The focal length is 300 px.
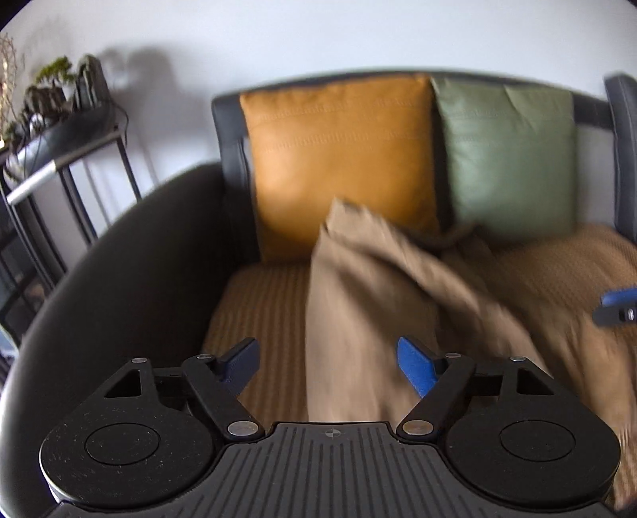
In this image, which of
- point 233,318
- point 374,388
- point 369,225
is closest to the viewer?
point 374,388

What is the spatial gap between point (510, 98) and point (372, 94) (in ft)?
1.007

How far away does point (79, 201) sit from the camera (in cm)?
79.2

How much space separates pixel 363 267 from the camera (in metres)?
0.405

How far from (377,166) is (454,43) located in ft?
1.629

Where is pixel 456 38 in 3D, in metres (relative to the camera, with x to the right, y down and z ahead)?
(0.350, -0.664, 0.560)

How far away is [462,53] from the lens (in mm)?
584

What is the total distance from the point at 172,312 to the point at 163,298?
28 mm

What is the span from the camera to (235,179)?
71.1 centimetres

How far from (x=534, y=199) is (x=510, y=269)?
17.4cm

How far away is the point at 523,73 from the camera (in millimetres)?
585

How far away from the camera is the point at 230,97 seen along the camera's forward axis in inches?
25.02

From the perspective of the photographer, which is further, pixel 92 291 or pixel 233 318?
pixel 233 318

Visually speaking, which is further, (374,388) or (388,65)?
(388,65)

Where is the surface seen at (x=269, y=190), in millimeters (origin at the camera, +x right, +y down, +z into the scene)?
(-132, -195, 626)

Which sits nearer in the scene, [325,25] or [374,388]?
[374,388]

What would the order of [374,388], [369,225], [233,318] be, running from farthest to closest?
[233,318]
[369,225]
[374,388]

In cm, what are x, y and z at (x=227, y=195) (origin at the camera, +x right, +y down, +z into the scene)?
(-25.7, -21.0, 69.9)

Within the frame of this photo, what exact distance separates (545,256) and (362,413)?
0.607 metres

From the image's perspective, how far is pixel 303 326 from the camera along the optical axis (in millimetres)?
519

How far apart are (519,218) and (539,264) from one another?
0.382ft

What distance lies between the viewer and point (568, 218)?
0.558 m

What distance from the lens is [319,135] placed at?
21.42 inches
